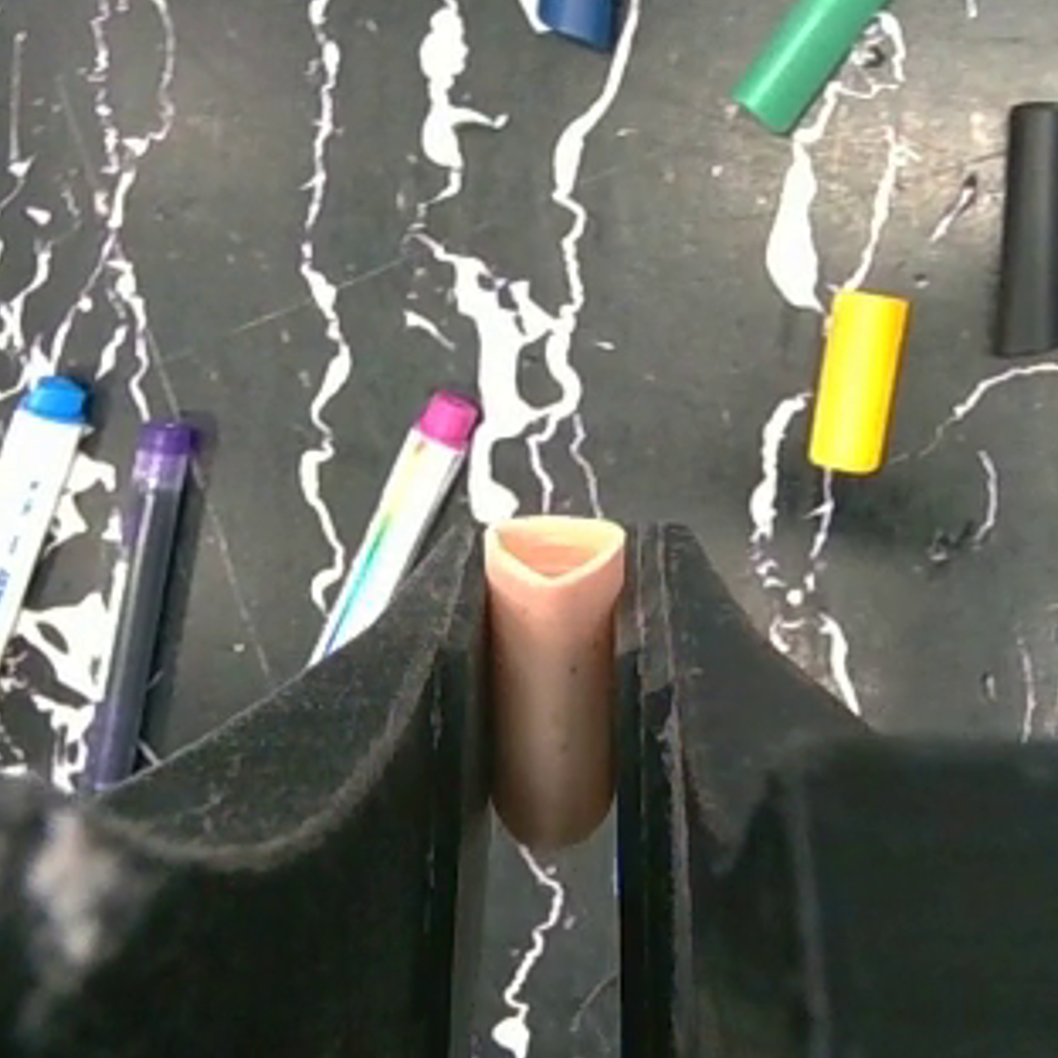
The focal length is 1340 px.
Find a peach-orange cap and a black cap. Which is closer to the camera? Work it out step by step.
Peach-orange cap: pixel (554, 707), depth ~ 12.5 cm
Black cap: pixel (1039, 225), depth ~ 21.7 cm
Comparison: 12.5 < 21.7
Closer: peach-orange cap
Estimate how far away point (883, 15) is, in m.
0.229
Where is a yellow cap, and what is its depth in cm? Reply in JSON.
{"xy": [859, 378], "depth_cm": 22.6}
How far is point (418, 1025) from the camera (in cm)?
7.3
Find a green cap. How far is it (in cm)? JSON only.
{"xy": [812, 38], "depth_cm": 22.3}
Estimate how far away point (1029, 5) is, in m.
0.223
